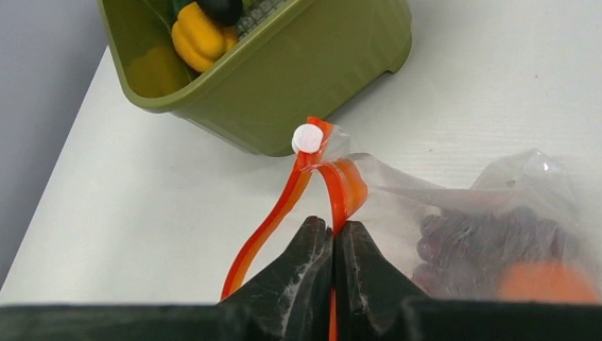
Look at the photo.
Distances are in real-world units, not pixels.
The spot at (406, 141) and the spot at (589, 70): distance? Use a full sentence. The distance of the spot at (406, 141) from the spot at (589, 70) is about 17.2 cm.
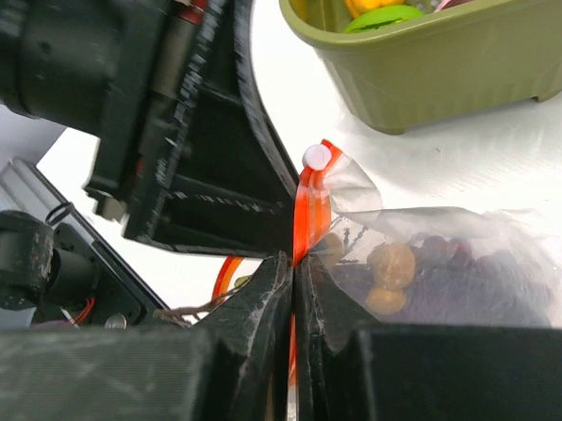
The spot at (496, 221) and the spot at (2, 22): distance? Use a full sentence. The distance of the spot at (496, 221) from the spot at (2, 22) is about 36.6 cm.
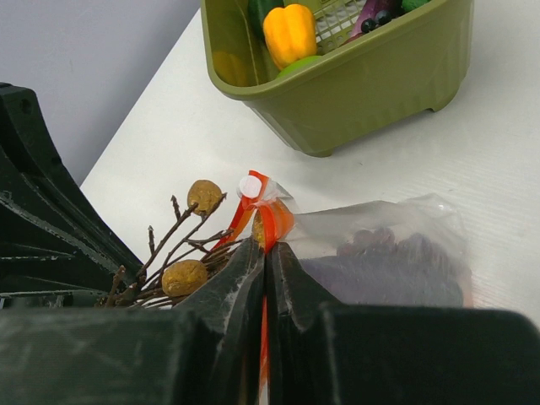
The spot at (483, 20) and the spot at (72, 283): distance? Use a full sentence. The distance of the spot at (483, 20) from the spot at (72, 283) is about 52.7 cm.
